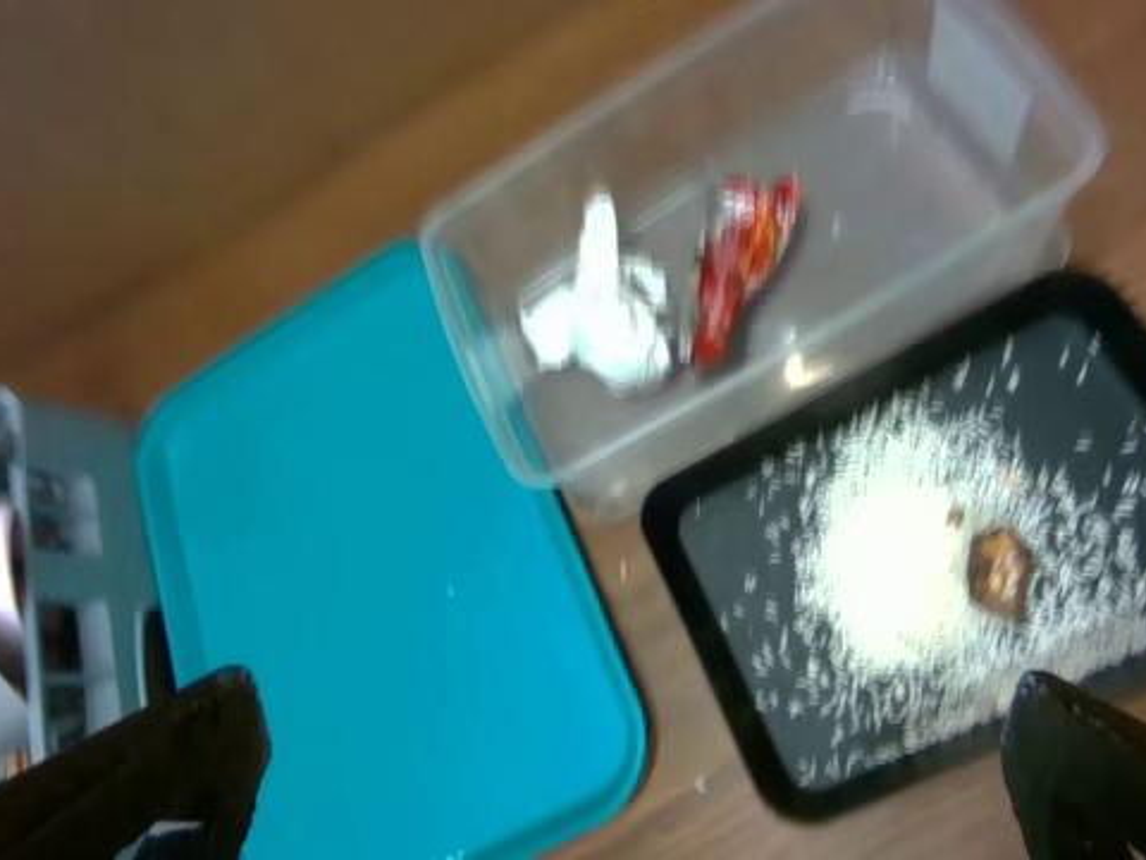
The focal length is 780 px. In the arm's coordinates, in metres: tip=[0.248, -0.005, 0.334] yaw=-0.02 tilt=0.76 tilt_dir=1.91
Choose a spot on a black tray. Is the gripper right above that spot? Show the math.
Black tray: pixel (698, 502)
Spot straight below the gripper: (835, 661)
Error right in the image ≈ -0.073 m
Error up in the image ≈ 0.088 m
Image right, in the arm's axes = (cos(yaw), sin(yaw)) = (cos(-0.02), sin(-0.02)) = (1.000, -0.020)
Image up, in the arm's axes = (-sin(yaw), cos(yaw)) = (0.020, 1.000)
Move = error right · image right + error up · image up = -0.073 · (1.000, -0.020) + 0.088 · (0.020, 1.000) = (-0.071, 0.089) m
New position = tip + move = (0.248, -0.005) + (-0.071, 0.089) = (0.177, 0.084) m
Length of the move = √((-0.071)² + 0.089²) = 0.114 m
Lined up (within 0.02 m)? 0.114 ≥ 0.02, so no
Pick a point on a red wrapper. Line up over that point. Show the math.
Red wrapper: pixel (746, 237)
Spot straight below the gripper: (835, 661)
Error right in the image ≈ -0.036 m
Error up in the image ≈ 0.241 m
Image right, in the arm's axes = (cos(yaw), sin(yaw)) = (cos(-0.02), sin(-0.02)) = (1.000, -0.020)
Image up, in the arm's axes = (-sin(yaw), cos(yaw)) = (0.020, 1.000)
Move = error right · image right + error up · image up = -0.036 · (1.000, -0.020) + 0.241 · (0.020, 1.000) = (-0.031, 0.242) m
New position = tip + move = (0.248, -0.005) + (-0.031, 0.242) = (0.217, 0.237) m
Length of the move = √((-0.031)² + 0.242²) = 0.244 m
Lined up before moving (within 0.02 m)? 0.244 ≥ 0.02, so no
